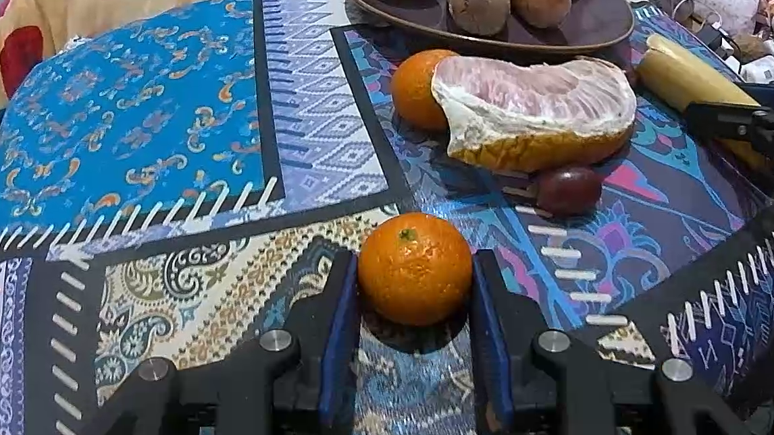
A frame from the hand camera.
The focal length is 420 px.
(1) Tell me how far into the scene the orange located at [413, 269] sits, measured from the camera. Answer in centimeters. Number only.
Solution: 10.3
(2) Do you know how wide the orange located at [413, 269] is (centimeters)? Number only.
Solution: 3.1
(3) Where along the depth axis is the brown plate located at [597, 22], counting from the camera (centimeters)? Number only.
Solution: 25.1
